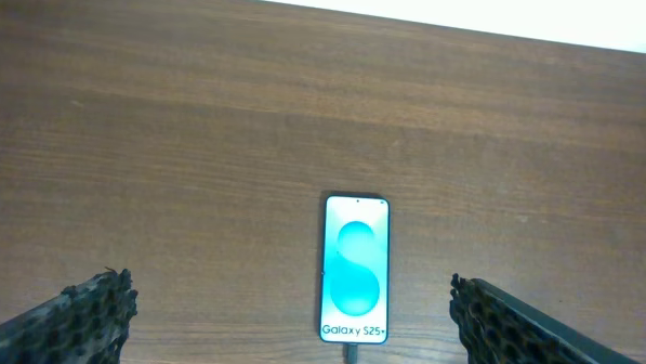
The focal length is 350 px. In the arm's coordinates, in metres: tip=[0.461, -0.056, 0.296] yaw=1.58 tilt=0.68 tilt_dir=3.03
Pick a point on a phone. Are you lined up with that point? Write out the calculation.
Phone: pixel (354, 322)
Going straight down, the gripper lands at: (271, 258)
Error right in the picture ≈ 0.091 m
Error up in the picture ≈ -0.067 m
Picture right, in the arm's axes = (cos(yaw), sin(yaw)) = (cos(1.58), sin(1.58)) = (-0.009, 1.000)
Picture up, in the arm's axes = (-sin(yaw), cos(yaw)) = (-1.000, -0.009)
Move = error right · picture right + error up · picture up = 0.091 · (-0.009, 1.000) + (-0.067) · (-1.000, -0.009) = (0.066, 0.092) m
Goal = tip + move = (0.461, -0.056) + (0.066, 0.092) = (0.527, 0.036) m
Length of the move = √(0.066² + 0.092²) = 0.113 m
Lined up (within 0.02 m)? 0.113 ≥ 0.02, so no
